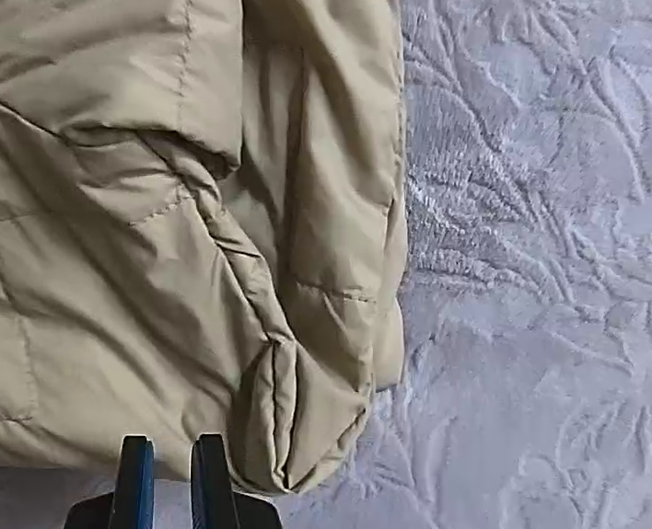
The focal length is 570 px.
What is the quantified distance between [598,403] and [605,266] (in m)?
0.04

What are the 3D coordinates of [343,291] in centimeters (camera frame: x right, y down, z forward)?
(0.4, 0.6, 12.8)

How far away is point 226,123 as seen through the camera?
113 mm

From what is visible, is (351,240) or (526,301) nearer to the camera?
(351,240)

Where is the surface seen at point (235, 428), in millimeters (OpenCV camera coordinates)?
(-21, 40, 133)

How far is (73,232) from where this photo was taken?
122 millimetres

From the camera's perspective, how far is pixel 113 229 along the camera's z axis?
0.376 feet

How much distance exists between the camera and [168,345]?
130 mm

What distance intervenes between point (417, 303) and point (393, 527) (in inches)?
2.89

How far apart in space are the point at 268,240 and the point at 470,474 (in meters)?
0.10

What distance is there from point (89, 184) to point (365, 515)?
135 millimetres

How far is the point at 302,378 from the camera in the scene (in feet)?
0.43

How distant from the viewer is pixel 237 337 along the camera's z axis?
0.426 feet

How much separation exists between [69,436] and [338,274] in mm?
78

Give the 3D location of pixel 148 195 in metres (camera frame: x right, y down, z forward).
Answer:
(-0.035, -0.014, 0.110)

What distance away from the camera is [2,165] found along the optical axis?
11.4 centimetres

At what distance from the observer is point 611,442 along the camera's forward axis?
161 mm

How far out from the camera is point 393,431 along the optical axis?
17.6 cm

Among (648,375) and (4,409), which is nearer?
(4,409)

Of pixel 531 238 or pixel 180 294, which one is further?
pixel 531 238

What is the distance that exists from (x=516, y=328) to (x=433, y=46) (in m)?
0.10
